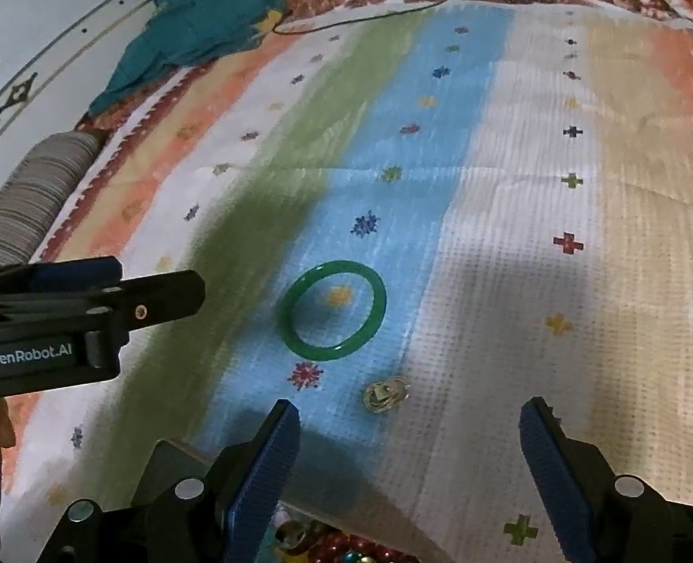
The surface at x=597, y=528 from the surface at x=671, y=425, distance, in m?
Approximately 0.15m.
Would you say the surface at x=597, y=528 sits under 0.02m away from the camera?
No.
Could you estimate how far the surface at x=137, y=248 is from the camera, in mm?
About 386mm from the camera.
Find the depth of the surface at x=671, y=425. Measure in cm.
Close to 15cm.
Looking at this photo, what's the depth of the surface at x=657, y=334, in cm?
I'd estimate 18cm.
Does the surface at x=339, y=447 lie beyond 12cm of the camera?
Yes.
